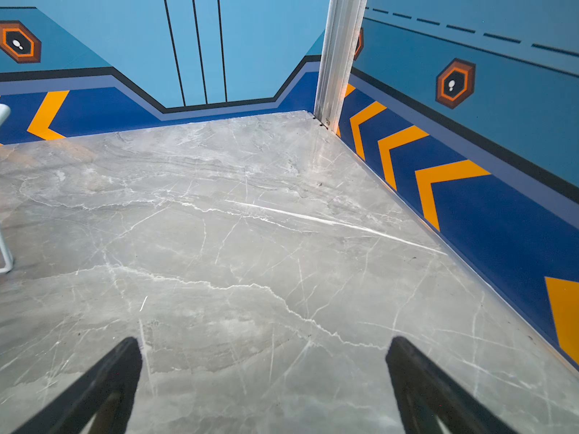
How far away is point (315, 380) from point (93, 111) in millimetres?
451

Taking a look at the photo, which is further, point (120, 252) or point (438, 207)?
point (438, 207)

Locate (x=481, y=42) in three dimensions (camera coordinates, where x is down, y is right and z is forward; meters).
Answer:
(-0.162, 0.188, 0.254)

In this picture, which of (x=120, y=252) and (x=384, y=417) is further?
(x=120, y=252)

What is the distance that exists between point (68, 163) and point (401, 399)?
0.41 meters

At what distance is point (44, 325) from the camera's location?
0.17 metres

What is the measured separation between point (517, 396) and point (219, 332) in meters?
0.20

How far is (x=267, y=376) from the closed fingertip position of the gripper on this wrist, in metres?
0.09

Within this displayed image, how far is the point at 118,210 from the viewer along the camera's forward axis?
0.809 feet

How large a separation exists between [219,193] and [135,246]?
0.10 metres

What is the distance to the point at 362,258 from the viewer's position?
238mm

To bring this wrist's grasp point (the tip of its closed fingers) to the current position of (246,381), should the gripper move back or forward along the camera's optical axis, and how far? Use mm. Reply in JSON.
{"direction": "forward", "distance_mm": 65}

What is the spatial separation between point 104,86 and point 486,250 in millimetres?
542

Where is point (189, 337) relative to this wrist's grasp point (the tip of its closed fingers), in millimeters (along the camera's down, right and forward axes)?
(33, -63, 77)

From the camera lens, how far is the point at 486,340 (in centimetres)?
19.9

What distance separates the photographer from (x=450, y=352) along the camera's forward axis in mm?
190

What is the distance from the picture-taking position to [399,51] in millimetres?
337

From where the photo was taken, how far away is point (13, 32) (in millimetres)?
266

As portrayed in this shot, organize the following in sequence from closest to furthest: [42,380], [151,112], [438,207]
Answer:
[42,380]
[438,207]
[151,112]

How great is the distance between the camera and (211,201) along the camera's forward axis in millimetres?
270

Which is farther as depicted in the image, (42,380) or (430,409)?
(42,380)

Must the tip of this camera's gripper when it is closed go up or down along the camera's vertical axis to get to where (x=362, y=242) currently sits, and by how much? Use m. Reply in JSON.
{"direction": "up", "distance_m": 0.025}

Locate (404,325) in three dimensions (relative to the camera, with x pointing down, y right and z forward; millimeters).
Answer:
(78, 87, 199)

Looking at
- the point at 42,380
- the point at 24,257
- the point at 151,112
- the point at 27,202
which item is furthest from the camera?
the point at 151,112

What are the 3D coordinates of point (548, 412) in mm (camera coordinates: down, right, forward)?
(115, 162, 173)

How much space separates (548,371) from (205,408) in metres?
0.23

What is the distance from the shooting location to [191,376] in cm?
15.7
